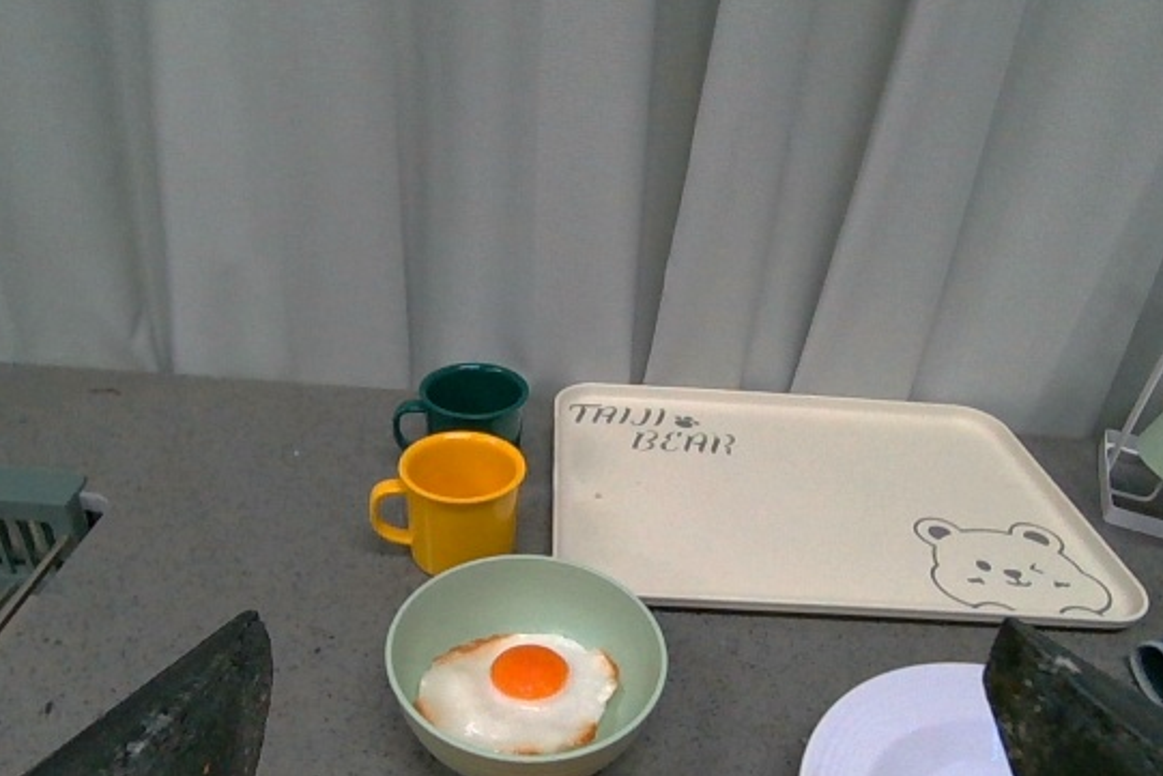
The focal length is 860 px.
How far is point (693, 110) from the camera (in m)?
0.621
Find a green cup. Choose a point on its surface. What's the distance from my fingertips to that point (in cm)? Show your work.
Where the fingertips would meet: pixel (629, 643), depth: about 10.2 cm
Green cup: pixel (465, 398), depth: about 62.5 cm
Forward = object depth - fingertip depth = 62.5 - 10.2 = 52.3 cm
Right of the fingertips: about -6.6 cm
Down from the fingertips: about -8.3 cm
Distance = sqrt(forward^2 + right^2 + down^2) = sqrt(52.3^2 + (-6.6)^2 + (-8.3)^2) = 53.4 cm
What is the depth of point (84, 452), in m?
0.648
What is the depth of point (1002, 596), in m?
0.554
